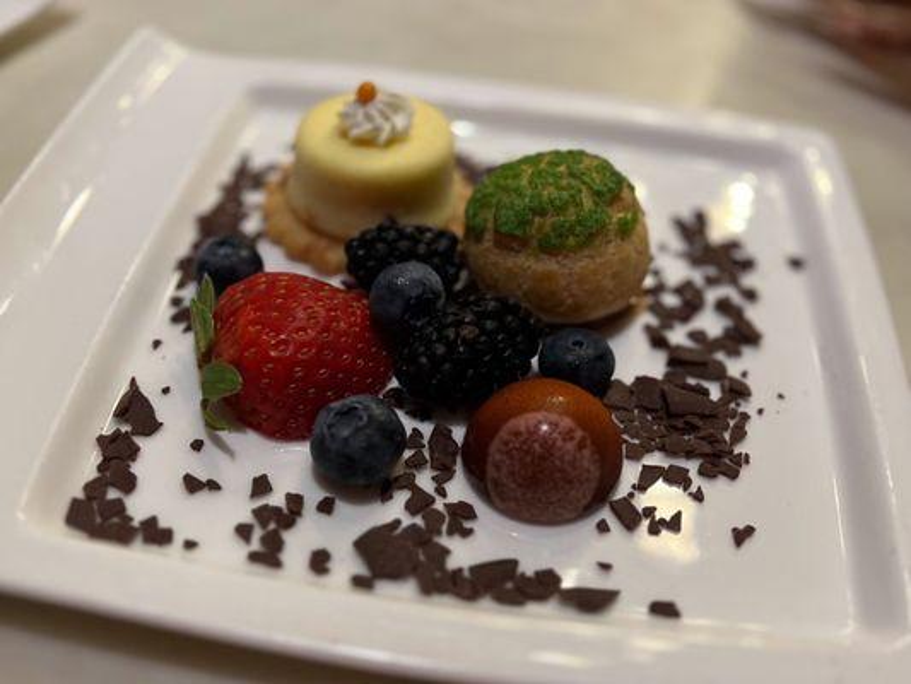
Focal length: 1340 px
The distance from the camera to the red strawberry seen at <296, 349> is 24.2 cm.
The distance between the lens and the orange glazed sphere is 22.9 cm.
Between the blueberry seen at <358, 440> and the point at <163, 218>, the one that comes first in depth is the blueberry seen at <358, 440>.
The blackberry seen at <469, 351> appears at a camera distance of 24.1 cm.
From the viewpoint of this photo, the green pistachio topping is 25.9 cm away.
